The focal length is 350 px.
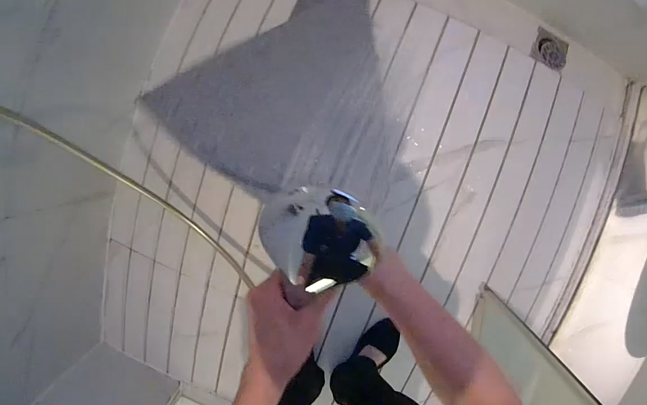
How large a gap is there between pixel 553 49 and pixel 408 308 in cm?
81.6

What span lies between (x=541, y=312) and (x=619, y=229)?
336 millimetres

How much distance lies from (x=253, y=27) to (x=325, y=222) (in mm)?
633

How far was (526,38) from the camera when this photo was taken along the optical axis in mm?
694

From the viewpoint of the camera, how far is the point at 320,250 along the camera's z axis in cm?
31.5

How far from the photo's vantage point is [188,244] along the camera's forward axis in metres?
0.808

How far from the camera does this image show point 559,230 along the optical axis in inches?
28.91

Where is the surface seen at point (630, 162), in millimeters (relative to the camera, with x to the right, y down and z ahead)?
(828, -124, 666)

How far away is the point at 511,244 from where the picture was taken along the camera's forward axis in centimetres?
76.8

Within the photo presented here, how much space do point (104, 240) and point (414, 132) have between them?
0.868 metres

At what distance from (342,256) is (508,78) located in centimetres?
67.7

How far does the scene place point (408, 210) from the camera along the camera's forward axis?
75.6cm

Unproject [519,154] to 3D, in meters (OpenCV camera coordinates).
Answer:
(0.455, -0.119, 0.715)

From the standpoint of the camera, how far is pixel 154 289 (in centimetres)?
84.0

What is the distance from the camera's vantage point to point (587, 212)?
72.1 cm

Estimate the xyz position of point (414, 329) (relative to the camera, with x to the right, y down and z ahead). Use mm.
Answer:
(85, 122, 308)

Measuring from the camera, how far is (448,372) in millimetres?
286
